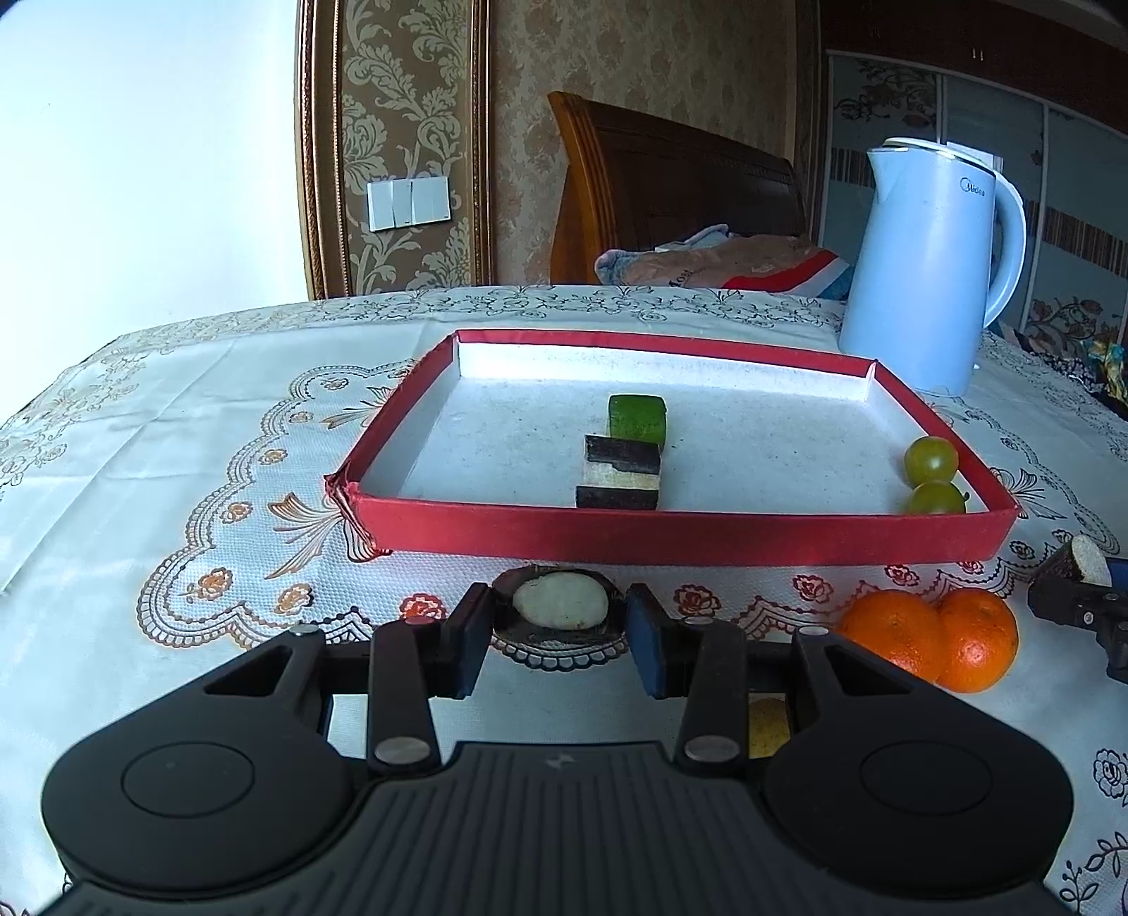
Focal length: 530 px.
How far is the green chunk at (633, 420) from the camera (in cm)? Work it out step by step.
Actual size ≈ 2.9 cm
Endpoints: (608, 420), (665, 422)
Size in the image = √((665 − 608)² + (422 − 420)²) = 57 px
Depth = focal length × actual size / size in the image = 530 × 2.9 / 57 = 27.0 cm
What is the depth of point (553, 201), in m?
1.20
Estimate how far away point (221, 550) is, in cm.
21.1
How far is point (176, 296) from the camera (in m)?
0.67
